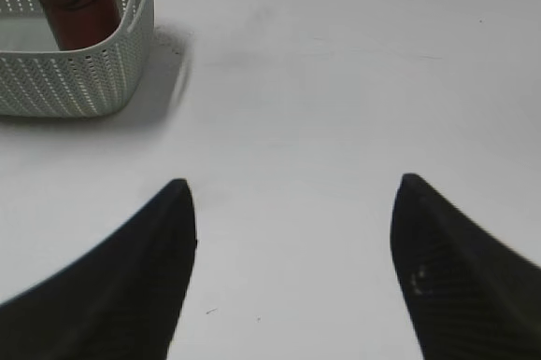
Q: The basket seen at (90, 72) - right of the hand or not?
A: no
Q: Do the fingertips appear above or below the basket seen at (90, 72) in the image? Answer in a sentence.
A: In the image, the fingertips are below the basket seen at (90, 72).
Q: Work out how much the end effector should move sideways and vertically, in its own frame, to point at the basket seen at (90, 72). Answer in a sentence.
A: It's 0.14 metres to the left and 0.03 metres down in the gripper's frame.
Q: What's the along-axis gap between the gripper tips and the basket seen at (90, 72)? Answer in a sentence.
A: The axial distance from the jaws to the basket seen at (90, 72) is 0.22 metres.
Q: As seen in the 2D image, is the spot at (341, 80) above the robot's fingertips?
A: Yes.
